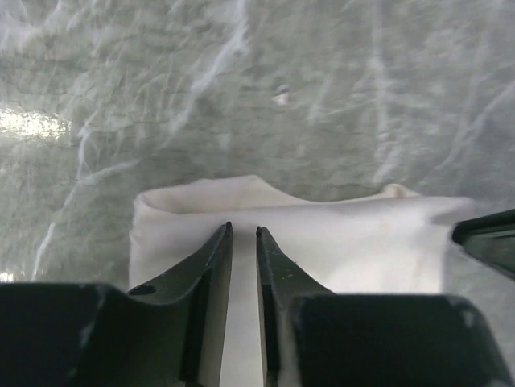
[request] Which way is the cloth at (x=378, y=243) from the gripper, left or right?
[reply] right
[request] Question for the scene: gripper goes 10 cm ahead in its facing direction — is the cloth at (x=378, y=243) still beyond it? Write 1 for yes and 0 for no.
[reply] 0
